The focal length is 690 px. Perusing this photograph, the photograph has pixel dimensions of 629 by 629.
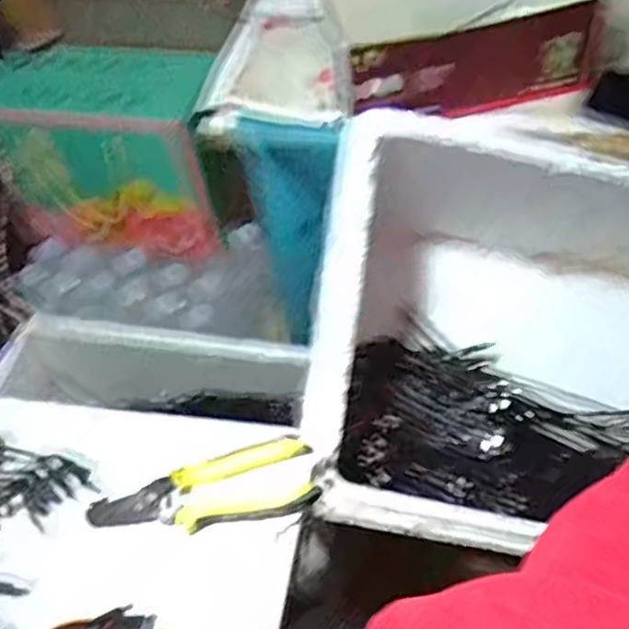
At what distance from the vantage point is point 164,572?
0.454 metres

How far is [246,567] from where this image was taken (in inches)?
17.78

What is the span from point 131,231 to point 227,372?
26.2 cm

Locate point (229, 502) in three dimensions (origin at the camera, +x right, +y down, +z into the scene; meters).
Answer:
(-0.060, 0.132, 0.477)

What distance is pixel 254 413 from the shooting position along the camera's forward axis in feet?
3.280

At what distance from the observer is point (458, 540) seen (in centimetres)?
51.5

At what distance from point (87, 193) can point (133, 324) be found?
0.631ft

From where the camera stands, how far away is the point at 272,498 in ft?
1.548

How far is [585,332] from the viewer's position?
32.42 inches

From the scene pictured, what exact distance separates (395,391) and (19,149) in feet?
2.029

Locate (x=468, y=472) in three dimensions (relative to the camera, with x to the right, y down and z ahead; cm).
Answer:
(13.6, 14.1, 59.6)

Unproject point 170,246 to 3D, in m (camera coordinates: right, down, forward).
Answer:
(-0.210, -0.098, 1.025)

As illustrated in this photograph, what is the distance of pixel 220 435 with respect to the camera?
1.693ft

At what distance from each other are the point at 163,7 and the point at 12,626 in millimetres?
738

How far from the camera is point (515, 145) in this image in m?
0.609

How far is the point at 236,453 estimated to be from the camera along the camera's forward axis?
1.635 ft

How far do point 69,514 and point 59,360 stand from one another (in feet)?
1.968

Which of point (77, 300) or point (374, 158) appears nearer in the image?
point (374, 158)

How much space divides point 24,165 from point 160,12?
272mm

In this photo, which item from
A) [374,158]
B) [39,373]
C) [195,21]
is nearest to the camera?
[374,158]

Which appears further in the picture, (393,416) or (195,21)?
(195,21)

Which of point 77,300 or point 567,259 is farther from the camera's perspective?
point 77,300

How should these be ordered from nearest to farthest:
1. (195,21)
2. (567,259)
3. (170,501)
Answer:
(170,501) < (567,259) < (195,21)
